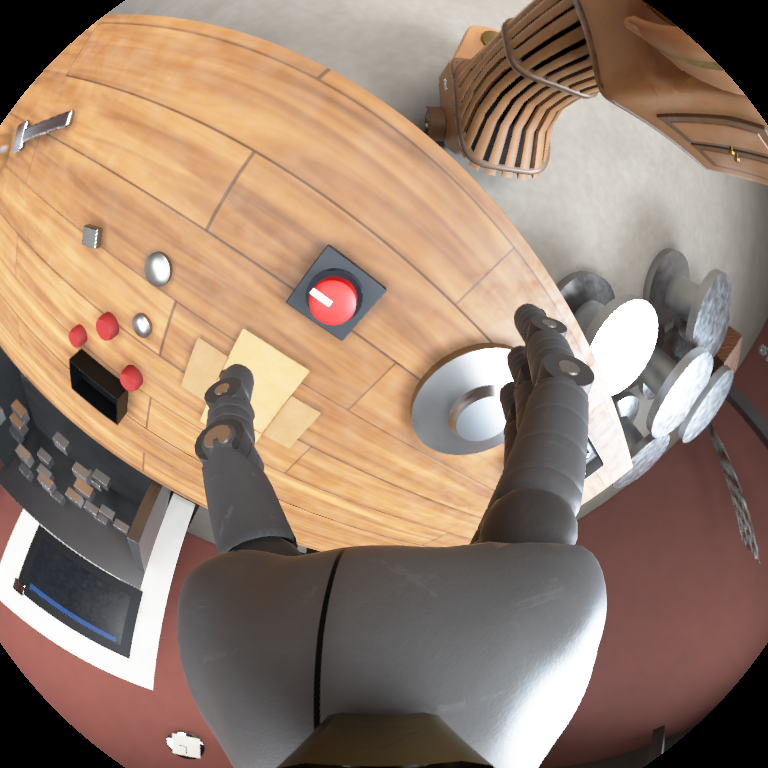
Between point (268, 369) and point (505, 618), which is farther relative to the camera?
point (268, 369)

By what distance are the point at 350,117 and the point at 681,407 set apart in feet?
6.769

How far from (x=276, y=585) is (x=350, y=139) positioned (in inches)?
14.49

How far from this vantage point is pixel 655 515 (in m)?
2.157

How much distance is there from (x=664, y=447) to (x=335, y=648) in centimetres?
259.3

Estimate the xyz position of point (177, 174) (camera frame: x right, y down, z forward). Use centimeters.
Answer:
(-27.0, -27.4, 21.9)

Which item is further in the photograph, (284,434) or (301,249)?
(284,434)

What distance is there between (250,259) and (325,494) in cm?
52.5

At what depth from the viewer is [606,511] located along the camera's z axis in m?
2.827

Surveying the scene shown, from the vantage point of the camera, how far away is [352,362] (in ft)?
1.345

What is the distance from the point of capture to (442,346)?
402 mm

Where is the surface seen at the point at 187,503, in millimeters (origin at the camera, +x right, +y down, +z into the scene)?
(-1747, 1062, 1893)

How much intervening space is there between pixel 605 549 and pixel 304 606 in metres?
4.572

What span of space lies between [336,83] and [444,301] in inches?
12.75

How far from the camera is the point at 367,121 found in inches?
8.58

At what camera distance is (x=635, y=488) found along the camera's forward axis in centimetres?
261.7

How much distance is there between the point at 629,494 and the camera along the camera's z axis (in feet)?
8.708

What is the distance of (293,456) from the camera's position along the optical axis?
53.0cm

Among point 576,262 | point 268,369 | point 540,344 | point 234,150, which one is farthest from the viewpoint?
point 576,262

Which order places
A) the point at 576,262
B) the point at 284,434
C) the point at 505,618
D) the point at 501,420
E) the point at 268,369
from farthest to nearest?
1. the point at 576,262
2. the point at 284,434
3. the point at 501,420
4. the point at 268,369
5. the point at 505,618

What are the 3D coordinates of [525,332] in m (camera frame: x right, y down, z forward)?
(0.059, -0.022, 0.105)

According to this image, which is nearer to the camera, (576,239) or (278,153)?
(278,153)

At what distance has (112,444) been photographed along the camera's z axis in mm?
508
